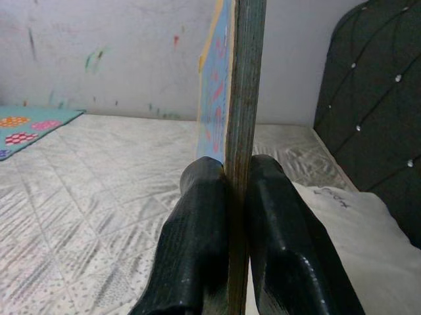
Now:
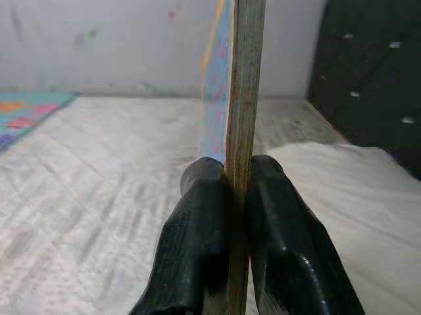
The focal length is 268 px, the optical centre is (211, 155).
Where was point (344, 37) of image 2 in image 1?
[349, 66]
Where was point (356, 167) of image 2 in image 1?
[334, 218]
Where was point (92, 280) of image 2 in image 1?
out of view
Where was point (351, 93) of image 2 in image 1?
[355, 126]
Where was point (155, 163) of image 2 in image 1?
[134, 189]
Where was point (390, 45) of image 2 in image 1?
[395, 78]
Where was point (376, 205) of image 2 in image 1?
hidden
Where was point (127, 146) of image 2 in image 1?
[113, 168]
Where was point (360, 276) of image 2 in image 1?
out of view
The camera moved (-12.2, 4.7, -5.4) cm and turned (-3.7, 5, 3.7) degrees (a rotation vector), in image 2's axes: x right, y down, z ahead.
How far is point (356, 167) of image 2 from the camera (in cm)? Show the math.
Match in image 1: (334, 218)
Lens distortion: small
With the camera's turn undone = (334, 218) rotated by (3.7, -5, -3.7) degrees = (309, 191)
Shift in x = 309 - 356 = -47 px
Pixels from centre = 309 - 211 = 98 px
Depth = (focal length * move right - pixels from centre * move ahead) / shift = (268 * (-12.2) - 98 * (-5.4)) / (-47) = (-3269.6 - (-529.2)) / (-47) = -2740.4 / (-47) = 58.3 cm
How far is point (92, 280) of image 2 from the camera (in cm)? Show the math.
Match in image 1: out of view, so can't triangulate
Estimated depth ~ 50.0 cm
